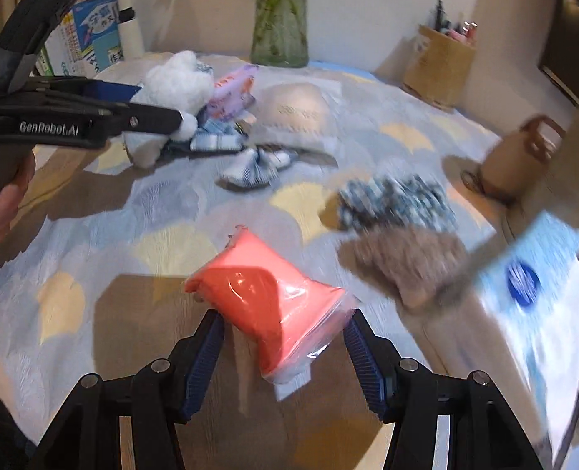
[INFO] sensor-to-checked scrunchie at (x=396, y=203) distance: 126 mm.
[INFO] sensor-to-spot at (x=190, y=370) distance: 69 mm.
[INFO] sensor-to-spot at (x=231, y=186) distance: 172 mm.
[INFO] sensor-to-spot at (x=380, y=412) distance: 62 mm.
